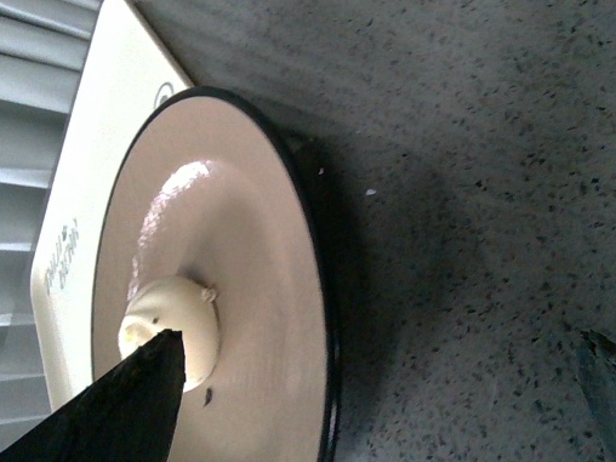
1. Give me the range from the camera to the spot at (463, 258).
0.162 meters
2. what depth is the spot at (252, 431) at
0.214 meters
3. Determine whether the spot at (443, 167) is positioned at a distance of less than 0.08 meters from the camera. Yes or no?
no
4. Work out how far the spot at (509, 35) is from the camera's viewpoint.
0.155 meters
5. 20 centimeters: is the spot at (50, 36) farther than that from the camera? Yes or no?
yes
